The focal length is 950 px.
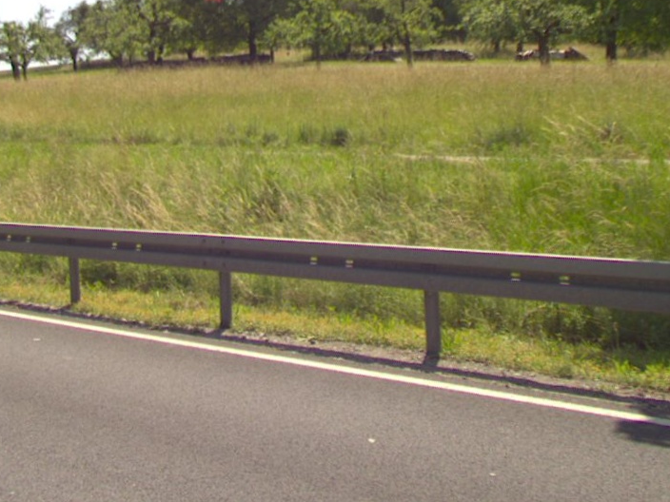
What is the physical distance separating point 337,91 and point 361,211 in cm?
1602

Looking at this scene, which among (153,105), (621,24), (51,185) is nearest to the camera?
(51,185)

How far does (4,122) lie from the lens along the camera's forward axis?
31823 mm

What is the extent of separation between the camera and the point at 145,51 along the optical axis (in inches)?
1994

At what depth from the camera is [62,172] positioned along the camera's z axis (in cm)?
1639

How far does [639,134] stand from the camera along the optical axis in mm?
19809

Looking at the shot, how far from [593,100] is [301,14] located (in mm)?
33740

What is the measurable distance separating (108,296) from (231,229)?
2.32m

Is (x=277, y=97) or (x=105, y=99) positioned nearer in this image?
(x=277, y=97)

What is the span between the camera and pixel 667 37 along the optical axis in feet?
145

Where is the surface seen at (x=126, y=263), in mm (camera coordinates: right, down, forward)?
(-1946, 123, 8747)

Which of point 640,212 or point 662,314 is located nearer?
point 662,314

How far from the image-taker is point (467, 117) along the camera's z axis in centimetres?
2130

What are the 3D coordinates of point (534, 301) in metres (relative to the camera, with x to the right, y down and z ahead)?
(1.29, 0.31, 6.64)

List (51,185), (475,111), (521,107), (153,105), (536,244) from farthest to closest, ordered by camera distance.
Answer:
(153,105) → (475,111) → (521,107) → (51,185) → (536,244)

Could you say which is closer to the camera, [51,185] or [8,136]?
[51,185]

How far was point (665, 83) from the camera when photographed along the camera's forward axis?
24.1 meters

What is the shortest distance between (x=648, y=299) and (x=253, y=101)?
24.2 meters

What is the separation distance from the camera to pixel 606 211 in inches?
428

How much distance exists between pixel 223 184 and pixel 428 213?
2.91m

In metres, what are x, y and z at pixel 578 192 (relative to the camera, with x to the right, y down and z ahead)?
(2.72, -0.68, 11.38)

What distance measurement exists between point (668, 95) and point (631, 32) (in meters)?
23.7

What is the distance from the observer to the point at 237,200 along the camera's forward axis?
13688mm
